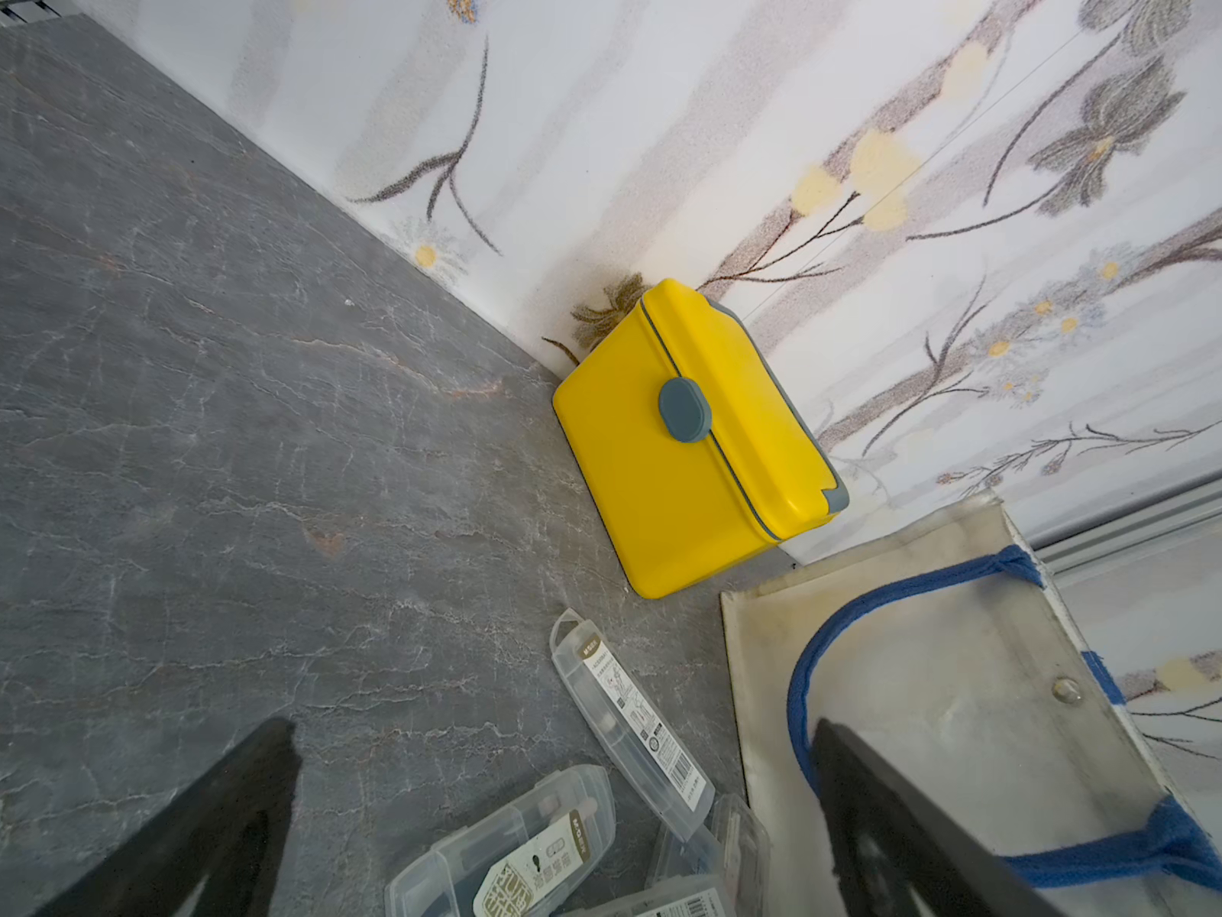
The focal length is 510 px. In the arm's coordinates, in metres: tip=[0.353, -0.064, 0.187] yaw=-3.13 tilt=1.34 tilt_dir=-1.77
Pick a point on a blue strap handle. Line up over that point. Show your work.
Blue strap handle: pixel (1139, 851)
Where the gripper would land: (242, 870)
Offset right in the picture ~ 0.306 m
Offset up in the picture ~ 0.011 m
Picture right, in the arm's axes = (cos(yaw), sin(yaw)) = (cos(-3.13), sin(-3.13)) = (-1.000, -0.012)
Picture up, in the arm's axes = (-sin(yaw), cos(yaw)) = (0.012, -1.000)
Move = offset right * picture right + offset up * picture up = 0.306 * (-1.000, -0.012) + 0.011 * (0.012, -1.000) = (-0.306, -0.015) m
New position = tip + move = (0.353, -0.064) + (-0.306, -0.015) = (0.047, -0.079) m
Length of the move = sqrt((-0.306)**2 + (-0.015)**2) = 0.306 m
Lined up already (within 0.02 m)? 0.306 >= 0.02, so no
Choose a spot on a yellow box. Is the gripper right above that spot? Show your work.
Yellow box: pixel (706, 469)
Where the gripper would land: (242, 870)
Offset right in the picture ~ 0.194 m
Offset up in the picture ~ 0.225 m
Picture right, in the arm's axes = (cos(yaw), sin(yaw)) = (cos(-3.13), sin(-3.13)) = (-1.000, -0.012)
Picture up, in the arm's axes = (-sin(yaw), cos(yaw)) = (0.012, -1.000)
Move = offset right * picture right + offset up * picture up = 0.194 * (-1.000, -0.012) + 0.225 * (0.012, -1.000) = (-0.191, -0.227) m
New position = tip + move = (0.353, -0.064) + (-0.191, -0.227) = (0.162, -0.291) m
Length of the move = sqrt((-0.191)**2 + (-0.227)**2) = 0.297 m
Lined up (within 0.02 m)? 0.297 >= 0.02, so no
